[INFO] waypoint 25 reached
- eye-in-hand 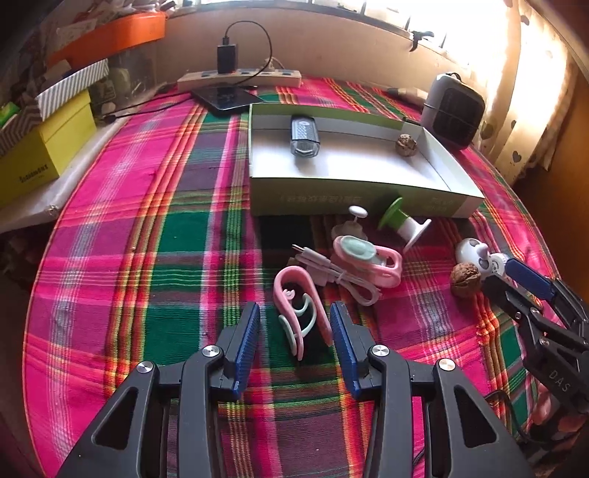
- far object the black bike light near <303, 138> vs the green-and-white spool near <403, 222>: the black bike light
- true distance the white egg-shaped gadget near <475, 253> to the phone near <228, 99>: 369 mm
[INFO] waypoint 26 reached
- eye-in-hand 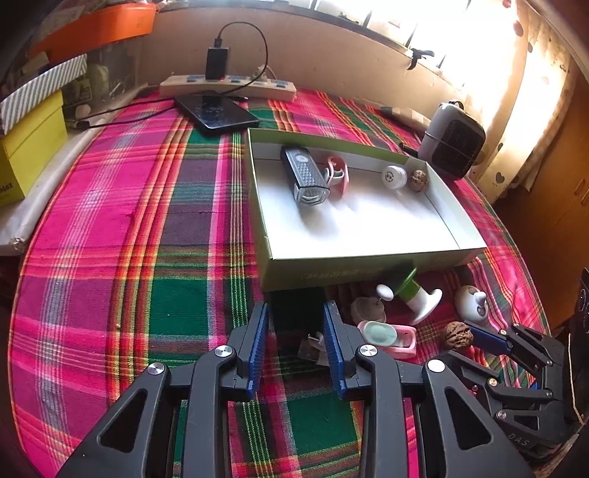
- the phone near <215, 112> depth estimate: 248 mm
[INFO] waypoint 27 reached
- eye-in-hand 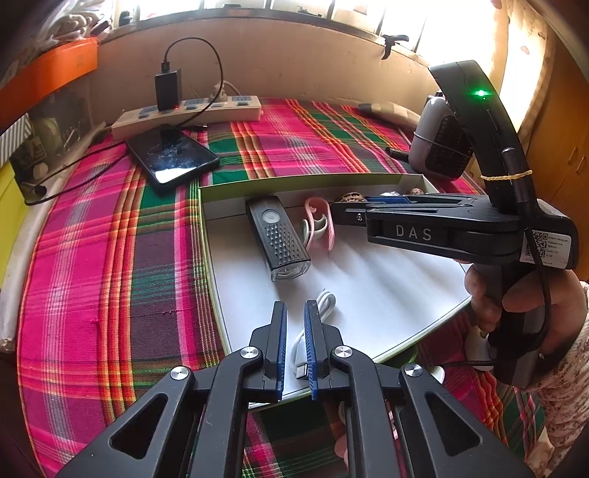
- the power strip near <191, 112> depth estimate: 272 mm
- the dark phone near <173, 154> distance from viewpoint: 216 mm
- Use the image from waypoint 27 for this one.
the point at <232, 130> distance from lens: 281 mm
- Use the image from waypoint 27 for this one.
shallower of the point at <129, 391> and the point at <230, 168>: the point at <129, 391>
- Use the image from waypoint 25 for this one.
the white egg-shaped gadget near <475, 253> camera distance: 153 mm
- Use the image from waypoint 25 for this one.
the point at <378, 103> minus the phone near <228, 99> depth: 111 mm
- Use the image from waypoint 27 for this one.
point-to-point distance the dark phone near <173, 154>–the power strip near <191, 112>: 115 mm
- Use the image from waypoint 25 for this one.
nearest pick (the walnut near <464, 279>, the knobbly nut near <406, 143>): the walnut
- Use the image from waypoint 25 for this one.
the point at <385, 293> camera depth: 143 mm
